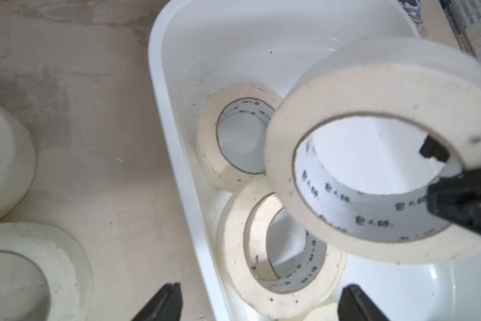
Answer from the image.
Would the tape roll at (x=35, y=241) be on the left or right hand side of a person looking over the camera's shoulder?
left
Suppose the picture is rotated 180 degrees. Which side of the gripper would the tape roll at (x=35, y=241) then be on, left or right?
right
